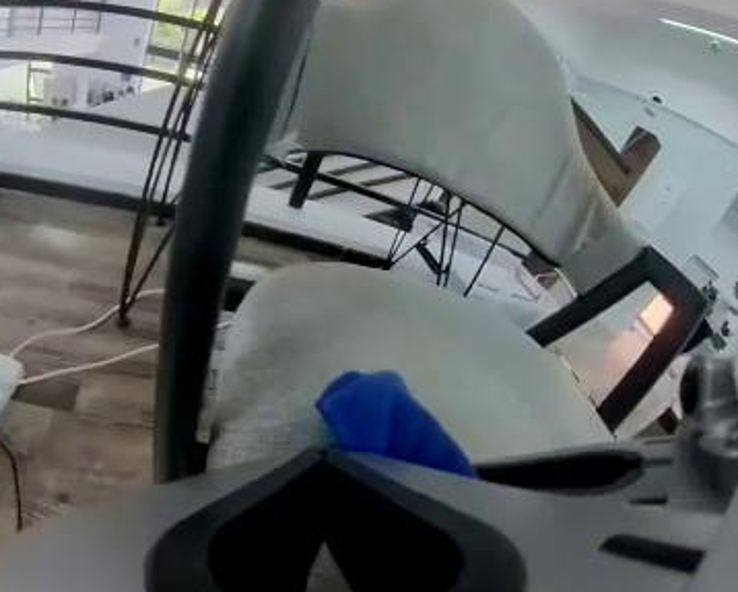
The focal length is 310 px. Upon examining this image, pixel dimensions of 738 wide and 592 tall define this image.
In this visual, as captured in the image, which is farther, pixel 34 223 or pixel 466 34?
pixel 34 223

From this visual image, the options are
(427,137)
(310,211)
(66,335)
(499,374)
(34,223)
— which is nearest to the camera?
(499,374)

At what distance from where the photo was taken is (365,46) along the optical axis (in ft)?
0.769

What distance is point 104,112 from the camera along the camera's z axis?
75.0 centimetres

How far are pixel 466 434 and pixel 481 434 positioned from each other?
0.014m

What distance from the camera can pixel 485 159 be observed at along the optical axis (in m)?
0.395

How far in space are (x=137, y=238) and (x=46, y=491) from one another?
469mm

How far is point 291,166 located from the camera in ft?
3.439

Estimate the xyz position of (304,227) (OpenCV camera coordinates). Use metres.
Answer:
(-0.227, -0.245, 1.078)

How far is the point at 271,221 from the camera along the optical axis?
1.021m

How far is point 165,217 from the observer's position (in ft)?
2.827

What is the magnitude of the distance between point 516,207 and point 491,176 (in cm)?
5.7

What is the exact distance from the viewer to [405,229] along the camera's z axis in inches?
46.15

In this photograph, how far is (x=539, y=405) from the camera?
27.6 cm

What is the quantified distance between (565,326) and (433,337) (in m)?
0.265

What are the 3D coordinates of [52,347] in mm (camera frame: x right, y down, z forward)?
(-613, 102, 419)

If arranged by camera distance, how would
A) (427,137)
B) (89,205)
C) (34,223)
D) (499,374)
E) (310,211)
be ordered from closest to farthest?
(499,374) < (427,137) < (34,223) < (89,205) < (310,211)

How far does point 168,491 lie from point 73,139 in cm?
139.2

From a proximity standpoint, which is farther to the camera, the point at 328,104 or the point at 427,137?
the point at 427,137

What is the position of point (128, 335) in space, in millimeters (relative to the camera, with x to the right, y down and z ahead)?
(-510, 85, 543)

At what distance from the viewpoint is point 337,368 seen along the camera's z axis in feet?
0.628

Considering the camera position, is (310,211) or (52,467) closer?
(52,467)

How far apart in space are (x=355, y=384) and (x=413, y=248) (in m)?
1.038
